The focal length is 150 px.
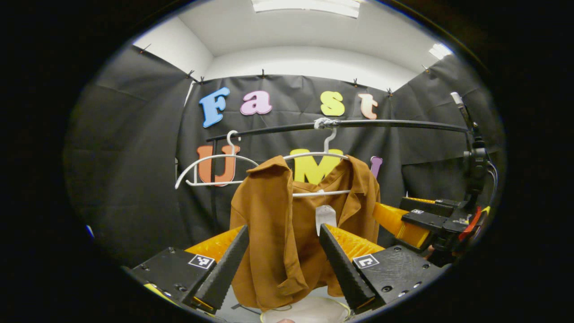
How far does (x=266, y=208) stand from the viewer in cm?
24.4

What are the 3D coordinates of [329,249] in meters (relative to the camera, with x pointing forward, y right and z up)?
(0.104, 0.039, -0.089)

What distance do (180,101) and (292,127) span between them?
112.5 cm

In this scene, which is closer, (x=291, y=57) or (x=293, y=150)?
(x=293, y=150)

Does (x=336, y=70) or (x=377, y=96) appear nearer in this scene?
(x=377, y=96)

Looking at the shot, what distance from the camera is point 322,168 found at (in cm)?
83.8

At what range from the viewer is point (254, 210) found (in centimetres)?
24.0

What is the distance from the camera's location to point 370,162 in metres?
0.821

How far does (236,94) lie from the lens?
96.0 centimetres

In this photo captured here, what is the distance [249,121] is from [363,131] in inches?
30.56

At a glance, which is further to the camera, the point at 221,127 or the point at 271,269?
the point at 221,127

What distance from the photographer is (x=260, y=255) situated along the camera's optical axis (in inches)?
8.66

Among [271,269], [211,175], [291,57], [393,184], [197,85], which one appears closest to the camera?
[271,269]

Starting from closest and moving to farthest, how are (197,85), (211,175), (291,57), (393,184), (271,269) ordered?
1. (271,269)
2. (211,175)
3. (393,184)
4. (197,85)
5. (291,57)

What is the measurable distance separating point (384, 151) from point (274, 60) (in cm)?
158.4

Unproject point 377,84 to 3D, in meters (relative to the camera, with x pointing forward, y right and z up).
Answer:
(0.944, 0.861, 0.845)

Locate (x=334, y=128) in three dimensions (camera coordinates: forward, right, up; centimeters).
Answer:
(30.7, 11.0, 9.1)

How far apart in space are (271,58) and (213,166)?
5.481ft

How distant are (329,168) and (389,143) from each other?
0.513 metres

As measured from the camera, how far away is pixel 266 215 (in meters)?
0.241

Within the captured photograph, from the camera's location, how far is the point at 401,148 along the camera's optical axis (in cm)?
78.8

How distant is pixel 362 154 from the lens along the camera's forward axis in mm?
830

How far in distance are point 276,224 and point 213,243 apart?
16.0 cm
